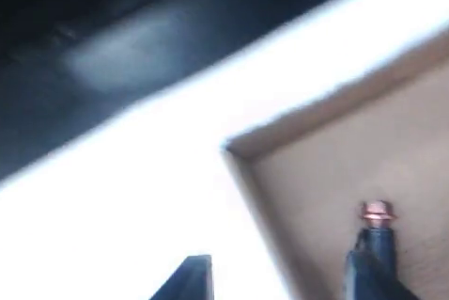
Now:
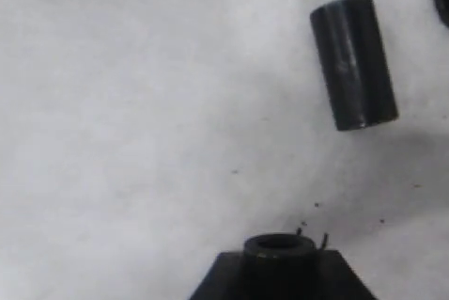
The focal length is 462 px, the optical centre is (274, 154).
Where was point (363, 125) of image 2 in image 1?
out of view
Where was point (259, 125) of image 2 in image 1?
out of view
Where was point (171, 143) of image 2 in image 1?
out of view
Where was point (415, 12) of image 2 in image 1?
out of view
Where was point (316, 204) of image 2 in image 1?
out of view
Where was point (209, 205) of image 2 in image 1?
out of view
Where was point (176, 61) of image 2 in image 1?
out of view
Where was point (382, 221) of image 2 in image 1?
out of view
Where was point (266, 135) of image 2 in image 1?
out of view
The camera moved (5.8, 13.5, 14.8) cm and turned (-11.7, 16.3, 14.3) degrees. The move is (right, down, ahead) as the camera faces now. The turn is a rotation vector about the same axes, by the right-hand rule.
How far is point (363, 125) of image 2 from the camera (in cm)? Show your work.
In image 1: out of view, so can't triangulate
Depth ≈ 15.9 cm
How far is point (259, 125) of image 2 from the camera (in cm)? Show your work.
In image 1: out of view, so can't triangulate
Depth ≈ 17.8 cm
